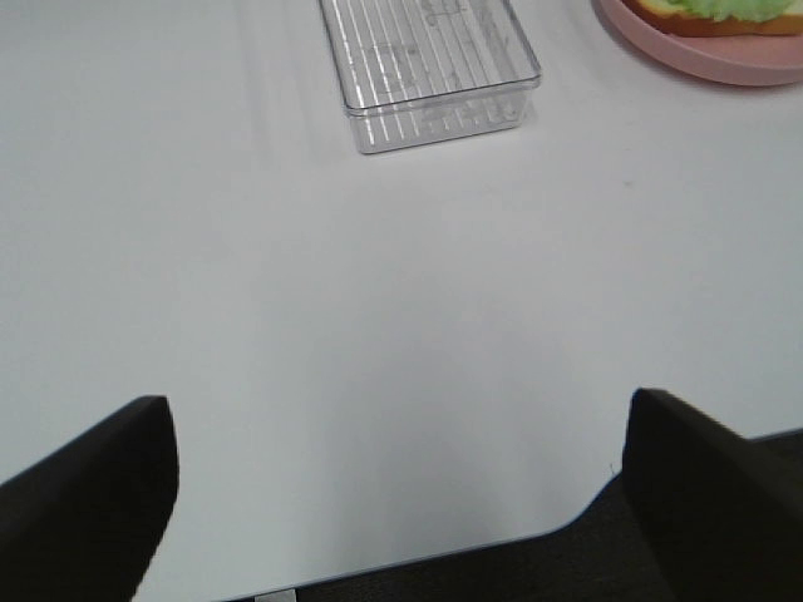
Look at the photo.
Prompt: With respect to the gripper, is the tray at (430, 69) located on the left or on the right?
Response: Right

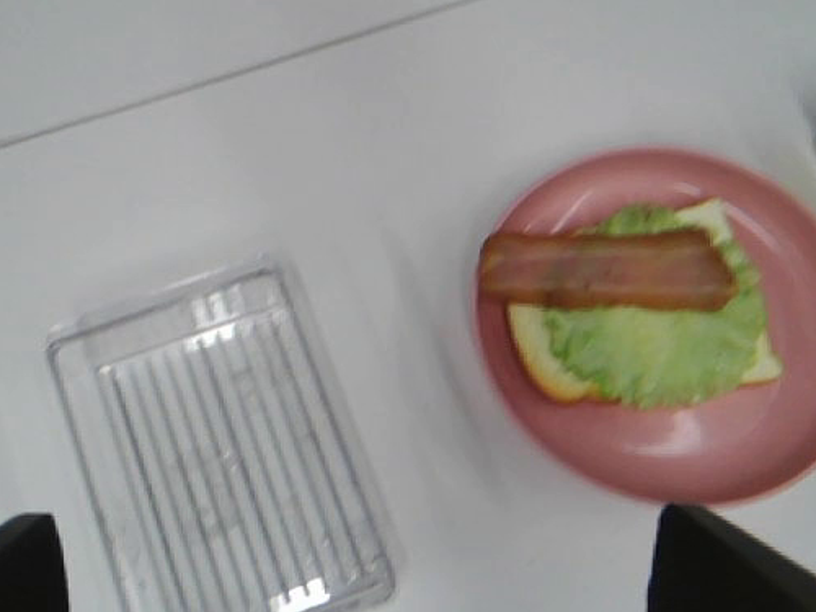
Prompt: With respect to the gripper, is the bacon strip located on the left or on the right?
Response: Right

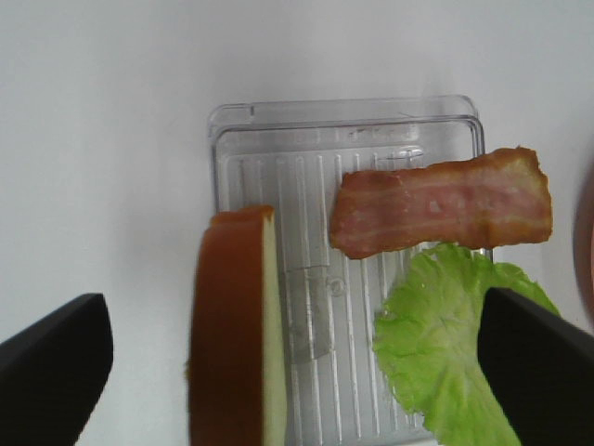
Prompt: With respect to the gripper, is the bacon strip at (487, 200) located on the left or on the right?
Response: Right

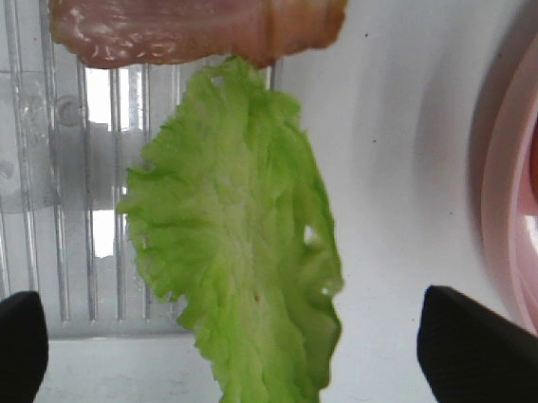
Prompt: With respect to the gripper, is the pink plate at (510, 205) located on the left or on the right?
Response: Right

